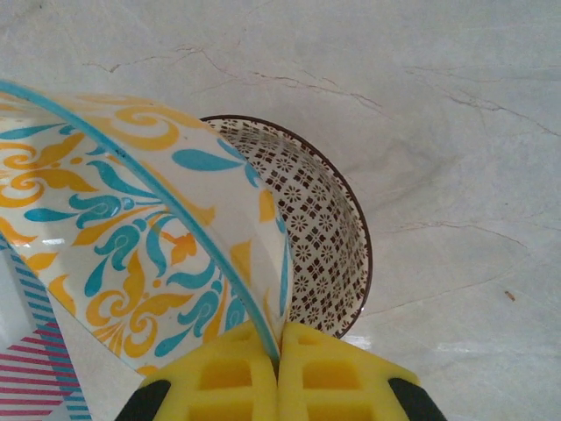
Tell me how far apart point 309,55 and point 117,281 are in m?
0.143

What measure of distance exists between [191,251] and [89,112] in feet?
0.283

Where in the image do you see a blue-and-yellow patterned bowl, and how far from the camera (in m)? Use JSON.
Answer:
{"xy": [131, 246], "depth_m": 0.140}

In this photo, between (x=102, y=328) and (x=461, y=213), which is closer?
(x=102, y=328)

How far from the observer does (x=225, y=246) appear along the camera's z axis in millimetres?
66

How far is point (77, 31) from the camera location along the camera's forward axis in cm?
22.1

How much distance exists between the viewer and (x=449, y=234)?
183 millimetres

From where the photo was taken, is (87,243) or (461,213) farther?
(461,213)

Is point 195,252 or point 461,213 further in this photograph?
point 461,213

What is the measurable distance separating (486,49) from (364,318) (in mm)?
157

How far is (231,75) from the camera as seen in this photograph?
19.7cm

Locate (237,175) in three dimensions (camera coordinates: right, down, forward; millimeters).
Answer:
(-9, -8, 79)

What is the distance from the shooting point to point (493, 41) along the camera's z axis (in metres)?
0.154

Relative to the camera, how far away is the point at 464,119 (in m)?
0.166

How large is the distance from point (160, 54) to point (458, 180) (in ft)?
0.604

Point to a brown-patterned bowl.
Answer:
[329, 237]

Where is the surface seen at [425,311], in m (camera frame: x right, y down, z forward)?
(0.087, 0.058, 0.200)

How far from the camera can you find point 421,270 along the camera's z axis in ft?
0.635

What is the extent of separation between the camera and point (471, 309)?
191 millimetres
